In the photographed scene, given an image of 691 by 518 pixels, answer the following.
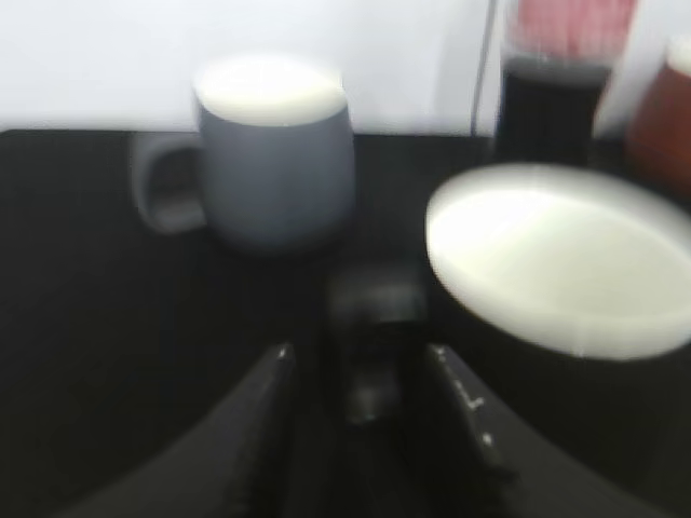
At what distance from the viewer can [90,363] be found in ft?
0.632

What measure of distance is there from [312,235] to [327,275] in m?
0.031

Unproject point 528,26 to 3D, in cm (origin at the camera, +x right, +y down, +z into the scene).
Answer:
(8.6, -10.1, 25.1)

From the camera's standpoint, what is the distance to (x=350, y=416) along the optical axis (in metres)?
0.179

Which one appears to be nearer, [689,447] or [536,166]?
[689,447]

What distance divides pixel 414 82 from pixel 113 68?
223 millimetres

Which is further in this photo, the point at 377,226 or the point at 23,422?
the point at 377,226

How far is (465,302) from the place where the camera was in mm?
222

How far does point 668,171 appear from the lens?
0.332 m

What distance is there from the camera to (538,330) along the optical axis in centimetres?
20.8

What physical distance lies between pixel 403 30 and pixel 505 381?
0.905 ft

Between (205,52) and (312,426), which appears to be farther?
(205,52)

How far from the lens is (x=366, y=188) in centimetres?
30.1

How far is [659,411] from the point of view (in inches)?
7.23

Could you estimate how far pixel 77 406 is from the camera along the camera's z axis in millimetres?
177

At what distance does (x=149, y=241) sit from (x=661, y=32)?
15.08 inches

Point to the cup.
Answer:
(561, 270)

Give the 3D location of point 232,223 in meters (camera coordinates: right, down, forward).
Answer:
(-0.057, -0.009, 0.266)
